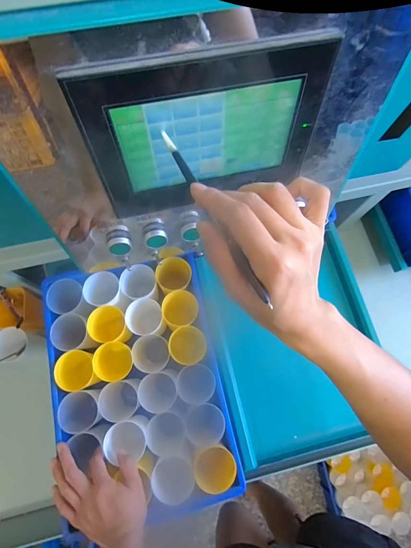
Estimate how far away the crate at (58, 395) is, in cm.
53.6
